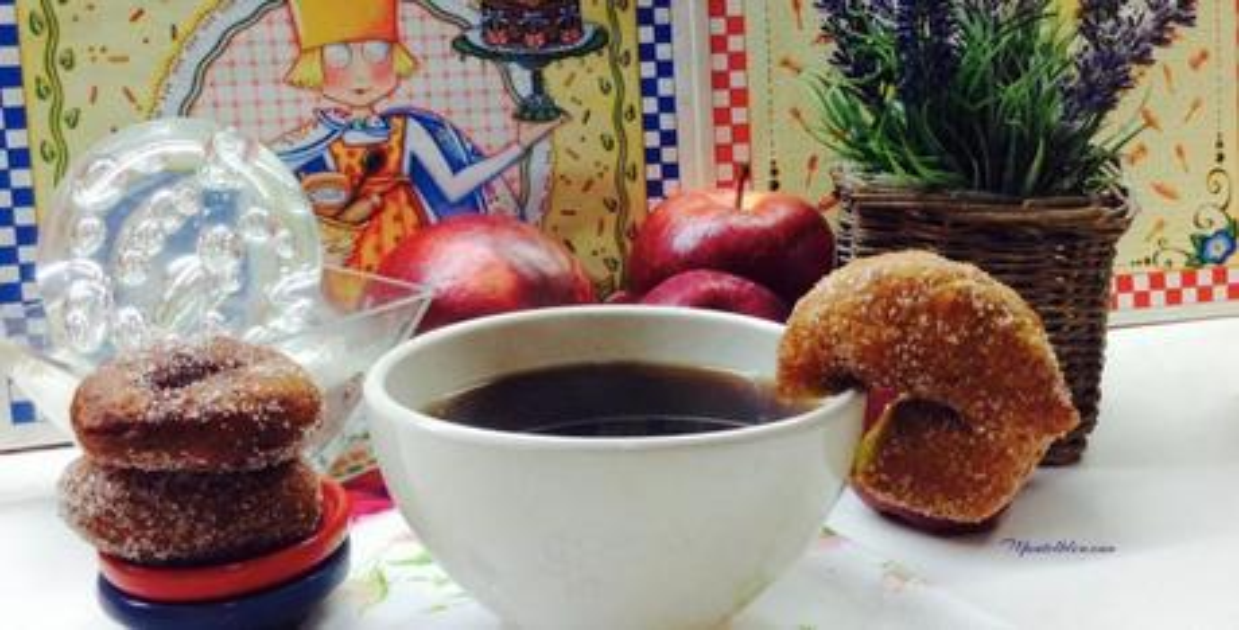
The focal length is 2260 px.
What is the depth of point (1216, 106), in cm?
97.7
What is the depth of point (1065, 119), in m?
0.773
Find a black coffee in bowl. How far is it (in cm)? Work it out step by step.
Location: (618, 402)
Opposite edges: (426, 407), (812, 402)
Size in the image = √((812 - 426)² + (407 - 402)²) = 386 px
Physical size ≈ 11.5 cm
Distance = focal length · physical size / size in the image = 2260 · 11.5 / 386 = 67.3 cm
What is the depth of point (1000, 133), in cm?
77.7
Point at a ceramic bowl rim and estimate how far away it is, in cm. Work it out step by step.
Location: (585, 445)
Opposite edges: (364, 386), (855, 391)
Size in the image = √((855 - 364)² + (391 - 386)²) = 491 px
Physical size ≈ 13.7 cm
Distance = focal length · physical size / size in the image = 2260 · 13.7 / 491 = 63.1 cm
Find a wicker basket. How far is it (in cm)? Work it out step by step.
Location: (1014, 257)
Opposite edges: (836, 173), (1105, 321)
Size in the image = √((1105 - 836)² + (321 - 173)²) = 307 px
Physical size ≈ 10.7 cm
Distance = focal length · physical size / size in the image = 2260 · 10.7 / 307 = 78.8 cm
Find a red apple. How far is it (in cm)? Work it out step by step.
Location: (486, 267)
Opposite edges: (383, 262), (588, 278)
Size in the image = √((588 - 383)² + (278 - 262)²) = 206 px
Physical size ≈ 7.8 cm
Distance = focal length · physical size / size in the image = 2260 · 7.8 / 206 = 85.6 cm
